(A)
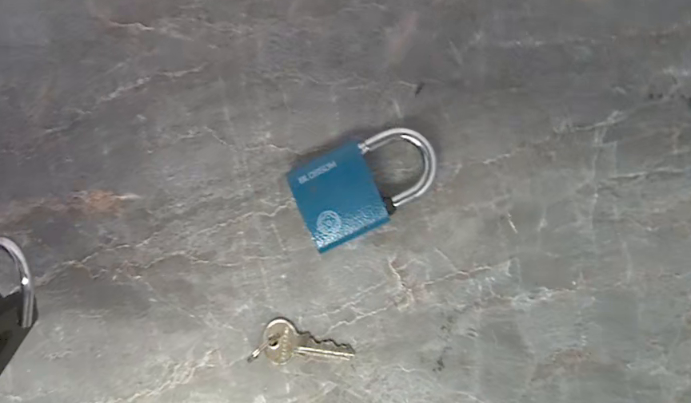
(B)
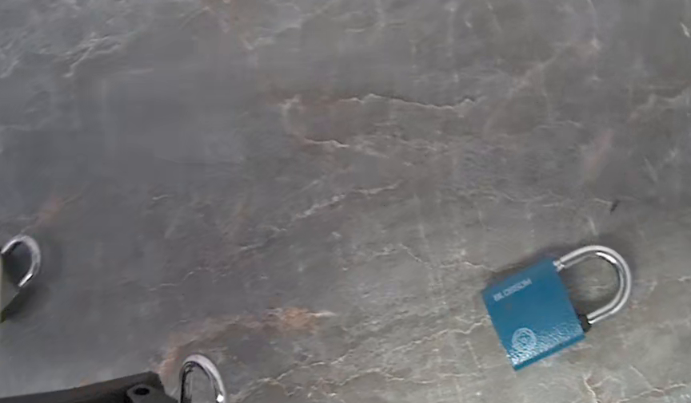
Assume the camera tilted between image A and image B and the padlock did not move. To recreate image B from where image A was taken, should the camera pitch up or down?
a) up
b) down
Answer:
a)
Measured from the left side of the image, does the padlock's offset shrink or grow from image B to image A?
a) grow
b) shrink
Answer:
b)
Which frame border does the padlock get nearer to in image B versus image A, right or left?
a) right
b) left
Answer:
a)
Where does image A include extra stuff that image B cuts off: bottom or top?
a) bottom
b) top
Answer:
a)
